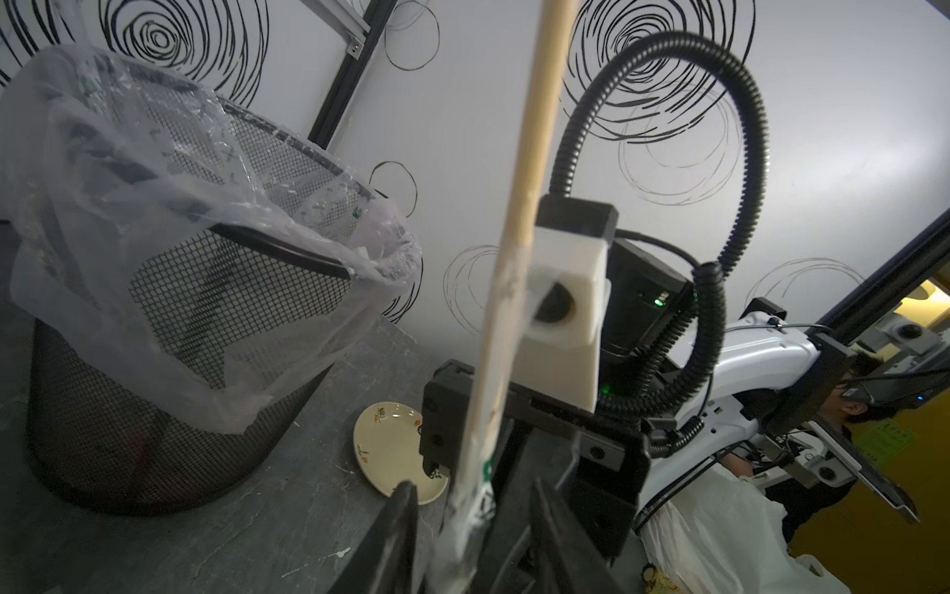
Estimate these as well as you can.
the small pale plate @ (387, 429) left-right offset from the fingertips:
Left by 12.2 centimetres
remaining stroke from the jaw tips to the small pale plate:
29.1 centimetres
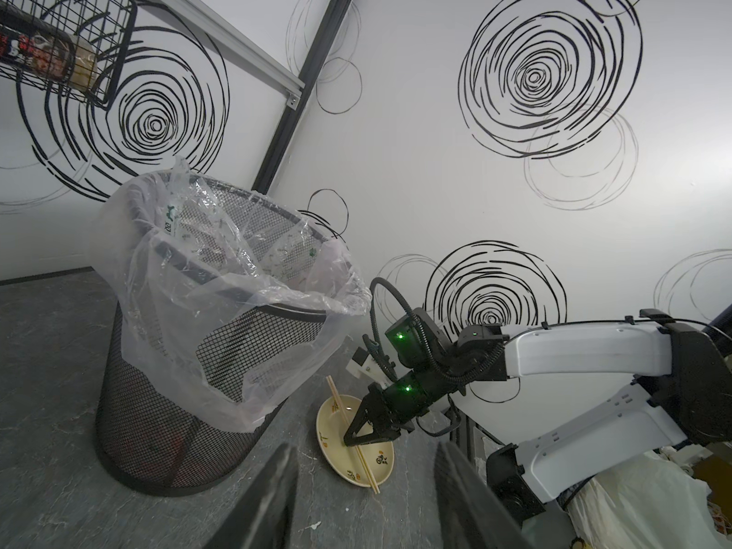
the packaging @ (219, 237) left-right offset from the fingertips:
Left by 17.4 centimetres
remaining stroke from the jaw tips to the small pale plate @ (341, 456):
25.3 centimetres
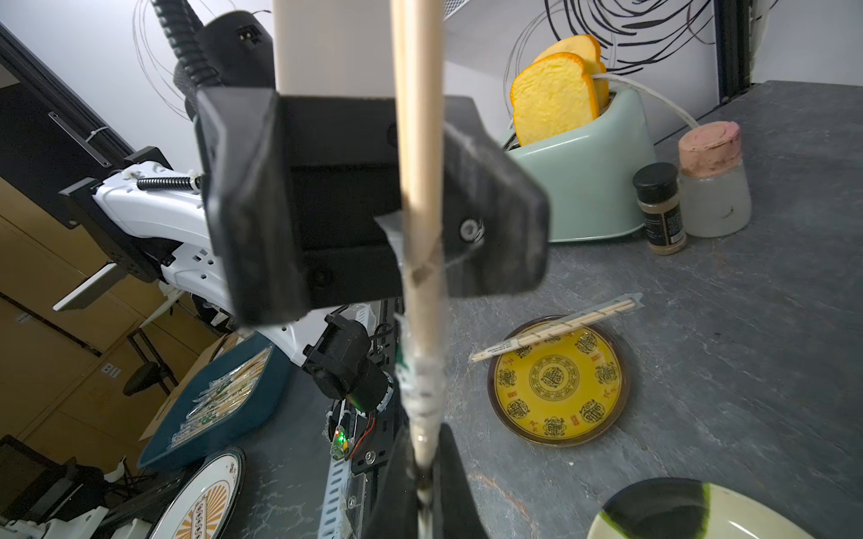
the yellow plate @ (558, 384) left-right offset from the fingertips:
Right by 15.2 centimetres
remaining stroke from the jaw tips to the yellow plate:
18.8 centimetres
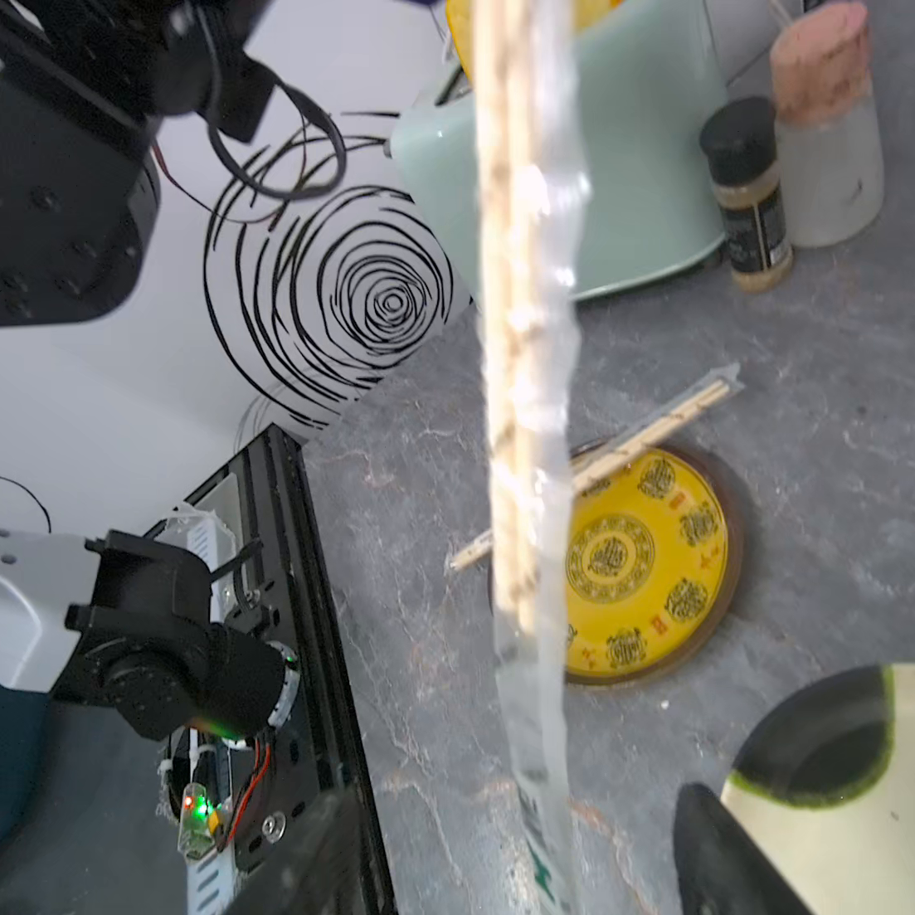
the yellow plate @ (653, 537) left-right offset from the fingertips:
Right by 8.0 centimetres
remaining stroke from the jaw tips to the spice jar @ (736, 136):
29.9 centimetres
